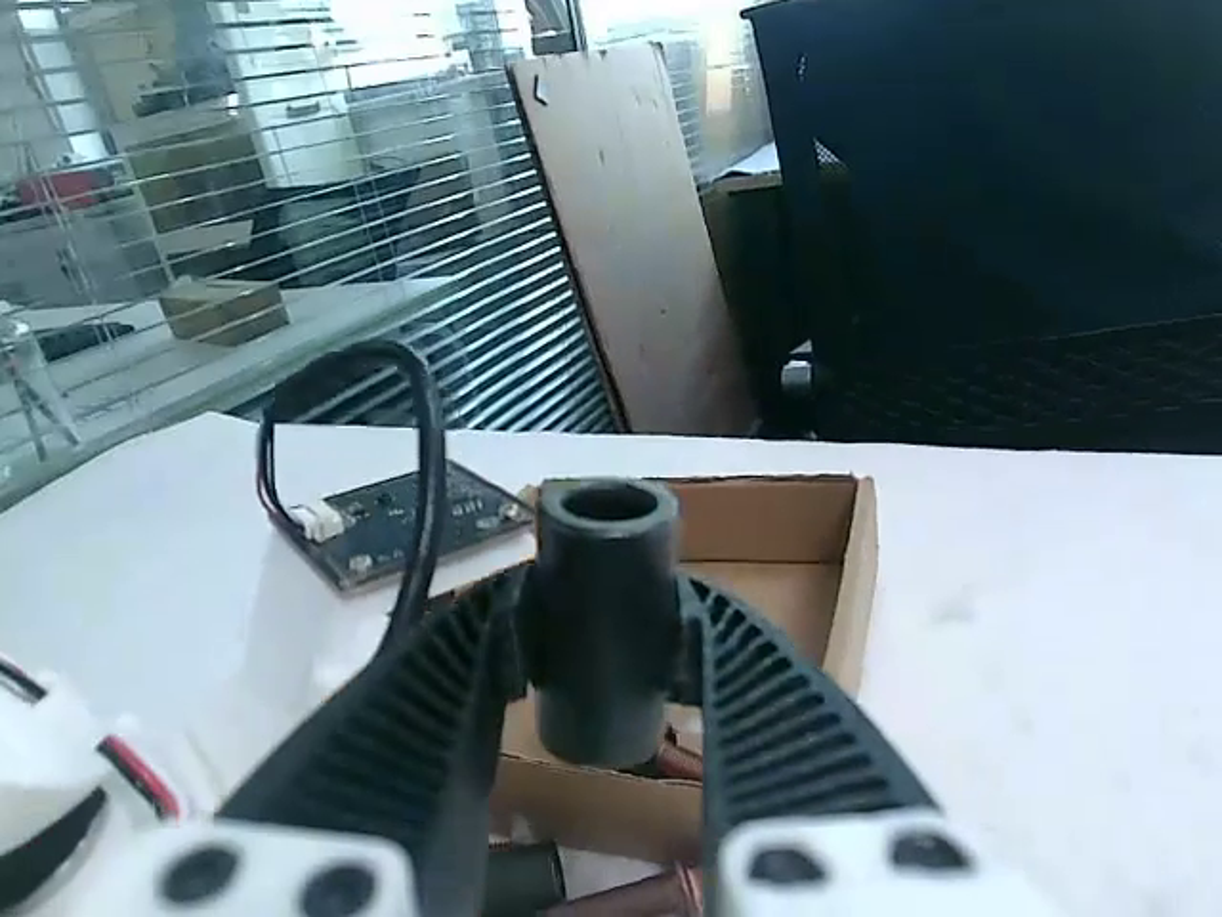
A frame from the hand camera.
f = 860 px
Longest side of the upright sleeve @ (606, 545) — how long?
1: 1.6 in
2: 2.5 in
1
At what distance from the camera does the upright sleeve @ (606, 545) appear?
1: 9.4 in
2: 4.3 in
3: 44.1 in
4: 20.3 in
2
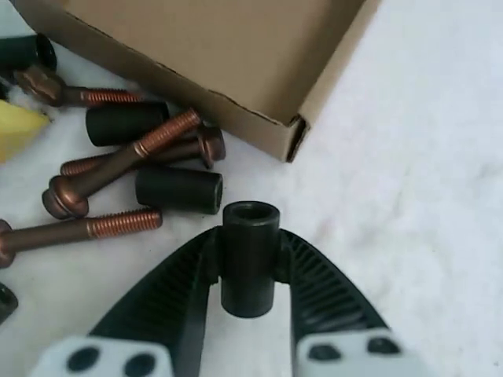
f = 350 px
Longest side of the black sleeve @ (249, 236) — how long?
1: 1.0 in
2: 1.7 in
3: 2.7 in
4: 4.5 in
2
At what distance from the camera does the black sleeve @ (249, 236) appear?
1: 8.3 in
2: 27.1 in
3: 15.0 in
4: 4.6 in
4
